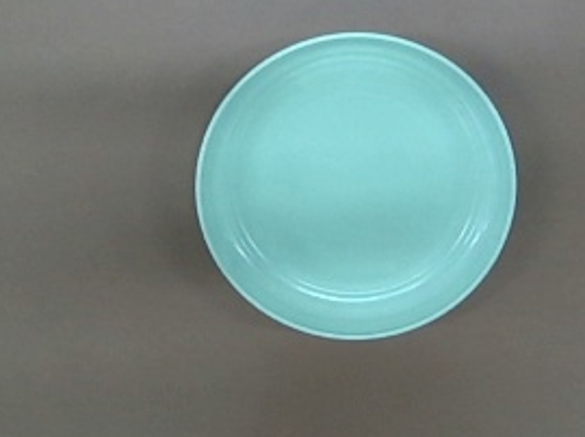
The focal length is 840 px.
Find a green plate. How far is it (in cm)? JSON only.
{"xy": [356, 180], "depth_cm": 53.8}
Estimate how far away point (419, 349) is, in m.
0.572
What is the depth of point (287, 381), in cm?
57.7
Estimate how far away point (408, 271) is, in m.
0.550
